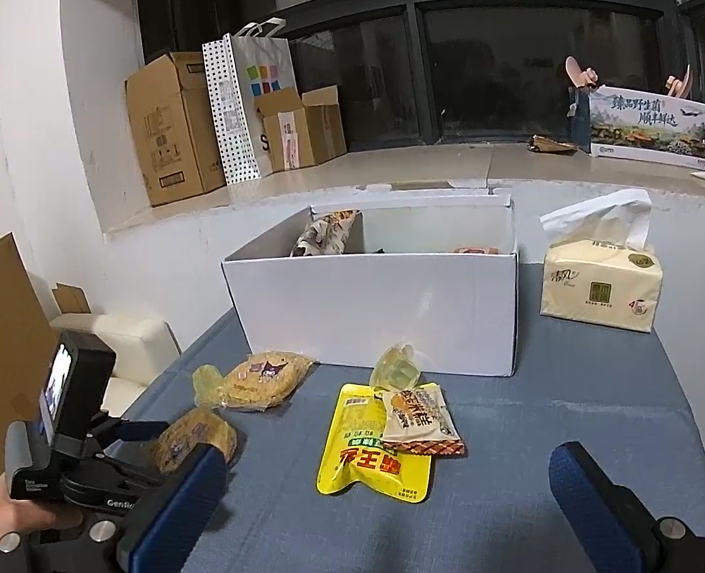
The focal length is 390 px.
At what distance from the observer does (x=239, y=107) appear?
0.865m

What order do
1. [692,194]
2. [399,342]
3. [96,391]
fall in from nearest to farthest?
1. [96,391]
2. [399,342]
3. [692,194]

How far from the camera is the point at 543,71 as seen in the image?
0.831 meters

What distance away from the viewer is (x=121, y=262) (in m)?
0.880

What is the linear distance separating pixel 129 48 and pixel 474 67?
980 millimetres

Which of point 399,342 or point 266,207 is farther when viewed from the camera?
point 266,207

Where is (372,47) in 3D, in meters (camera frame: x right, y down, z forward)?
(0.042, -0.693, 0.971)

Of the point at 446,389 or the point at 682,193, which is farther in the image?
the point at 682,193

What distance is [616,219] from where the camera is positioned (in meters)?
0.336

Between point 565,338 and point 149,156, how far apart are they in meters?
1.050

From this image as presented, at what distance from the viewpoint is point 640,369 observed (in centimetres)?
29.1

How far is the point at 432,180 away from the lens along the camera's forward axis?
54.6 cm

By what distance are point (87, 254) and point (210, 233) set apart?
0.528 meters

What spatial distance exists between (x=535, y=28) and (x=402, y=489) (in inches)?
43.00

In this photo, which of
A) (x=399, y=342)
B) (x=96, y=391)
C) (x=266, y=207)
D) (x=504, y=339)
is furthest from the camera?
(x=266, y=207)

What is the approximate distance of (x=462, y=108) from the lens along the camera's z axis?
97.0 centimetres

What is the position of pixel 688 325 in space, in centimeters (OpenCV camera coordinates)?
(54.2, 4.4, 45.5)

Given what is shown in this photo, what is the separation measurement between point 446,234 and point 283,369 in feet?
0.886

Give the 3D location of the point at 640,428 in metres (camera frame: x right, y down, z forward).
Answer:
(0.229, 0.107, 0.232)

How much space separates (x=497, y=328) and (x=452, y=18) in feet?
3.152

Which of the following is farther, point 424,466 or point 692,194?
point 692,194

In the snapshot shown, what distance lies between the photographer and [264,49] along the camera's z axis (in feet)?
3.005

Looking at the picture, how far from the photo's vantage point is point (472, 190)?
0.521 meters
